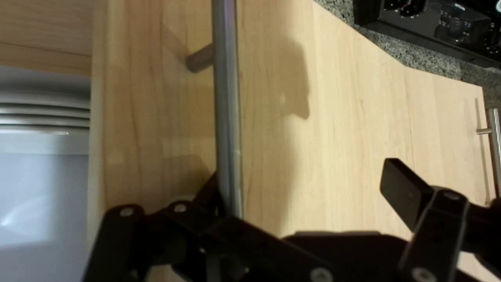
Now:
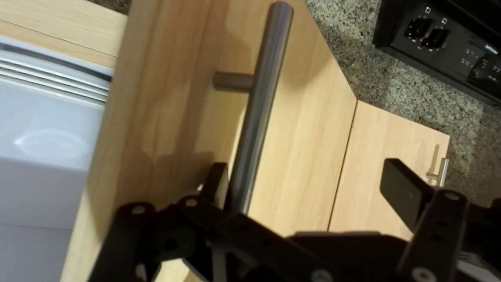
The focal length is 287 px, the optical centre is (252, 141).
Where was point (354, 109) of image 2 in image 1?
[405, 75]
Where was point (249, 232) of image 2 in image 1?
on the gripper
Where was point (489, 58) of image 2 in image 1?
[460, 15]
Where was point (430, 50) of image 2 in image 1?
[412, 17]
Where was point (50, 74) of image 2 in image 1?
[56, 110]
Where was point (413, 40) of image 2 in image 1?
[395, 10]
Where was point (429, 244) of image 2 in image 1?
on the gripper
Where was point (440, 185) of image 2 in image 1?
[498, 137]
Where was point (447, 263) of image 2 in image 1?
on the gripper
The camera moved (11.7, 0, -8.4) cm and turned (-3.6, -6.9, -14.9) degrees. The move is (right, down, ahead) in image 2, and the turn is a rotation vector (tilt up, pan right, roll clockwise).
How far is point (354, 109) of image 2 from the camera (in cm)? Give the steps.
In image 1: (405, 75)
Lens distortion: small
Corrected for the turn = (405, 75) rotated by (3.6, 6.9, 14.9) degrees = (471, 100)
Shift in x = 471 − 354 = 117 px
Pixels from centre = 471 − 252 = 219 px
Depth = (focal length × move right − pixels from centre × move ahead) / shift = (287 × 11.7 − 219 × (-8.4)) / 117 = (3357.9 − (-1839.6)) / 117 = 5197.5 / 117 = 44.4 cm
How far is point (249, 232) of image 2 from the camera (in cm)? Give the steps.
In image 1: it moves with the camera, so can't triangulate
Estimated depth ≈ 8.8 cm
